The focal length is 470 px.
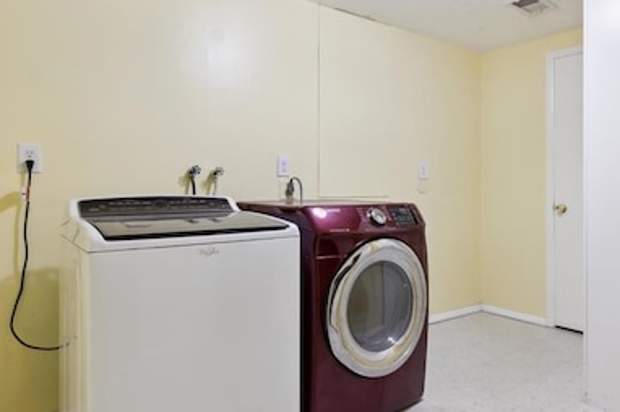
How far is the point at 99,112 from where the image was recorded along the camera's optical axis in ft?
7.05

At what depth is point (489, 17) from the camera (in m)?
2.80

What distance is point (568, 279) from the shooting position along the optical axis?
3.01m

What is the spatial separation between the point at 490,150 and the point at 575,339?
149 cm

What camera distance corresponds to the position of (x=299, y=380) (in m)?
1.68

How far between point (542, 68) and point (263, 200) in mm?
2160

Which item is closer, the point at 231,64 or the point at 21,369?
the point at 21,369

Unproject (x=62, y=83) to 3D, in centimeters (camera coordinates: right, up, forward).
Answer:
(-100, 51, 208)

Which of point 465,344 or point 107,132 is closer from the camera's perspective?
point 107,132

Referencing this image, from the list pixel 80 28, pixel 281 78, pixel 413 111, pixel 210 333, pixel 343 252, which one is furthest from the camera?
pixel 413 111

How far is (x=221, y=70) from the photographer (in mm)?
2435

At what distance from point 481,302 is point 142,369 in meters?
2.89

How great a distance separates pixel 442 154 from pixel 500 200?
0.60 m

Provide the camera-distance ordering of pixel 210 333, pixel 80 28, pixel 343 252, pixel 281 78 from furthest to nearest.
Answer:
pixel 281 78, pixel 80 28, pixel 343 252, pixel 210 333

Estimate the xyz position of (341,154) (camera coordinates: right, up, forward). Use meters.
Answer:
(0.21, 0.32, 2.89)

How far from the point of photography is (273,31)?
2.60 m

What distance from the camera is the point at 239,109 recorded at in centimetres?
249

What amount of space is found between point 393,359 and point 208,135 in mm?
1379

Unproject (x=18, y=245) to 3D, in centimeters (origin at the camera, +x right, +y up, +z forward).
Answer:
(-113, -15, 202)

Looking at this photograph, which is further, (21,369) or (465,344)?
(465,344)

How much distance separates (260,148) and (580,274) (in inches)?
87.5

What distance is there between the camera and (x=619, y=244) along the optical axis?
1878 mm

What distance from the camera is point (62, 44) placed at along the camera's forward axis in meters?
2.07
